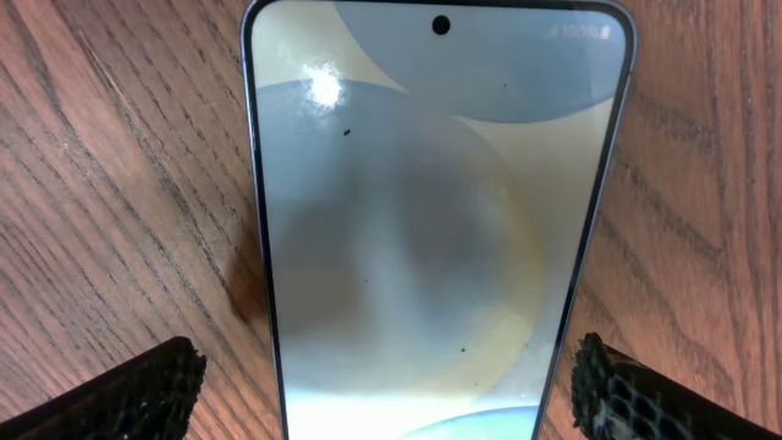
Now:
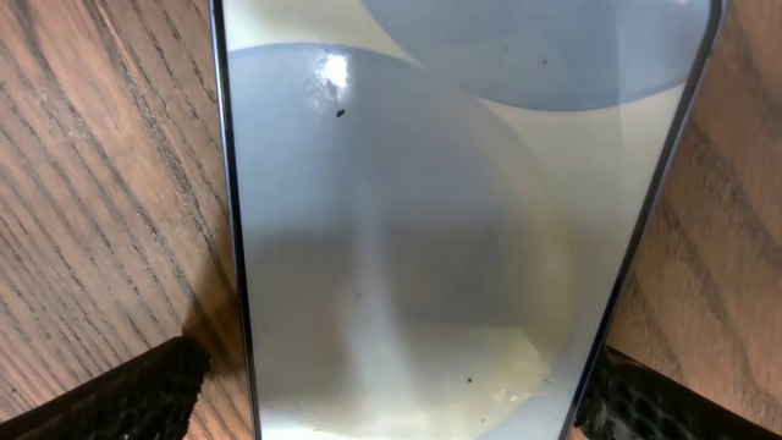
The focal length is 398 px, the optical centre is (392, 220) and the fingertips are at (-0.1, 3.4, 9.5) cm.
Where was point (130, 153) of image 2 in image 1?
[137, 186]
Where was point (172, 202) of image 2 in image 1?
[175, 223]
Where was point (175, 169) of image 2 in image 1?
[175, 195]
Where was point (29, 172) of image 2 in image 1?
[56, 209]
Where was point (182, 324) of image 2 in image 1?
[190, 326]
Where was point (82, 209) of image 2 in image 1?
[101, 235]
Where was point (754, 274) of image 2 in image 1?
[663, 241]
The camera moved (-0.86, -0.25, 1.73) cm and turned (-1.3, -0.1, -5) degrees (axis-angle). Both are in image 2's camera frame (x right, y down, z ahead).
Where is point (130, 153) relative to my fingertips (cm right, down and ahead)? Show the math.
Match in image 1: (137, 186)
Lens distortion: small
Corrected for the turn = (137, 186) rotated by (1.3, 0.1, 5) degrees = (142, 155)
Parallax in x = 142 - 130 = 12 px
Pixels from centre = 142 - 392 = -250 px
Depth = (focal length × move right - pixels from centre × move ahead) / parallax = (398 × (-0.86) - (-250) × 1.73) / 12 = (-342.28 - (-432.5)) / 12 = 90.22 / 12 = 7.5 cm
Right of the camera = (x - centre x) × depth / focal length = (130 - 392) × 7.5 / 398 = -4.9 cm
Down from the camera = (y - centre y) × depth / focal length = (153 - 220) × 7.5 / 398 = -1.3 cm
From the fingertips = (right, down, depth) - fingertips = (-4.9, -1.3, 7.5) - (-0.1, 3.4, 9.5) = (-4.8, -4.7, -2.0) cm
Between the fingers? no
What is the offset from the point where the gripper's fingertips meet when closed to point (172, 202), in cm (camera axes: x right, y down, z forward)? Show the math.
Match in image 1: (175, 223)
Lens distortion: small
Corrected for the turn = (175, 223) rotated by (1.3, 0.1, 5) degrees = (177, 195)
Parallax in y = 195 - 202 = -7 px, too small to triangulate
Depth ≈ 8.2 cm
Right of the camera = (x - centre x) × depth / focal length = (172 - 392) × 8.2 / 398 = -4.5 cm
Down from the camera = (y - centre y) × depth / focal length = (202 - 220) × 8.2 / 398 = -0.4 cm
From the fingertips = (right, down, depth) - fingertips = (-4.5, -0.4, 8.2) - (-0.1, 3.4, 9.5) = (-4.4, -3.8, -1.3) cm
Between the fingers? no
